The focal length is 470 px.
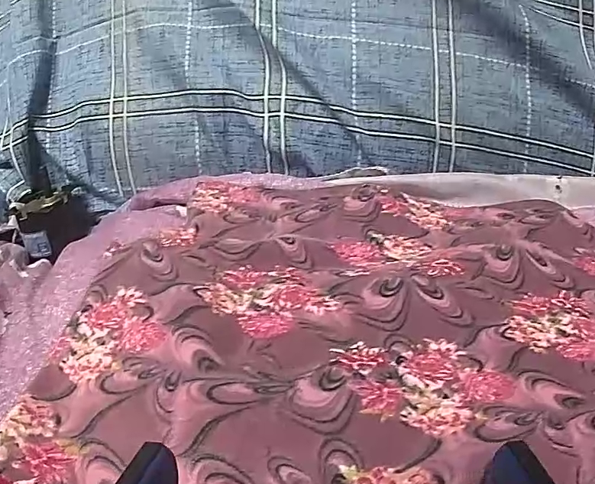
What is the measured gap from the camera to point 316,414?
163 mm

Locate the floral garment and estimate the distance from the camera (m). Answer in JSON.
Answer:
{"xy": [402, 401], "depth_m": 0.169}

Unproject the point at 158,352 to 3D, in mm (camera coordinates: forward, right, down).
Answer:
(188, -59, 45)

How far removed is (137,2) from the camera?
1.261 feet

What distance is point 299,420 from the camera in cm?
15.9

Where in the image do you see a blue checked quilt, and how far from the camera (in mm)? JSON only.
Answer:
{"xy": [357, 49], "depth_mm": 376}

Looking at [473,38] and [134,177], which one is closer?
[473,38]

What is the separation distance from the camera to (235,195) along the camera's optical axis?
342mm

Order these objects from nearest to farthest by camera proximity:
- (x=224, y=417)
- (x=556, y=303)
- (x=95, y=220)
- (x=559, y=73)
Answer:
(x=224, y=417), (x=556, y=303), (x=559, y=73), (x=95, y=220)

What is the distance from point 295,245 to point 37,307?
17.0 centimetres

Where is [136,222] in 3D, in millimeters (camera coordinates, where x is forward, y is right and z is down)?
(368, -131, -19)

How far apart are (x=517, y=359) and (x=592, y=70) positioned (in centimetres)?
31.7

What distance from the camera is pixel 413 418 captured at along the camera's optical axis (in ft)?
0.528

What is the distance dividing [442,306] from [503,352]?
0.128 ft

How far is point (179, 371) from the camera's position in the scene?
0.178 metres

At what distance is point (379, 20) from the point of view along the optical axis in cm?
37.6

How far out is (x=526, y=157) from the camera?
1.231 ft

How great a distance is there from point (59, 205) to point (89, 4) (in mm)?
201

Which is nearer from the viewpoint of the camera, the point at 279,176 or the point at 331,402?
the point at 331,402
